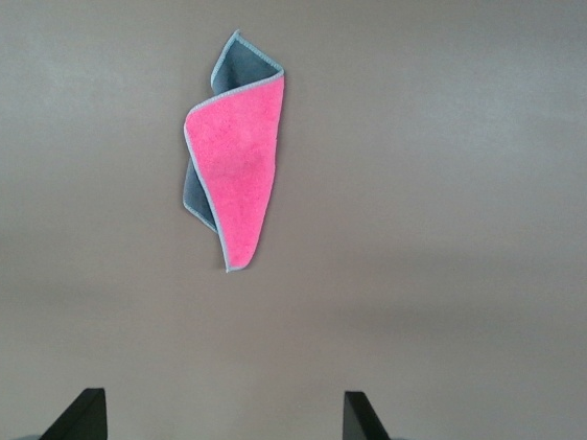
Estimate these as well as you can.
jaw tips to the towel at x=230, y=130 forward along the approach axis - 0.392 meters
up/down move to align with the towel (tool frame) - up 0.177 meters
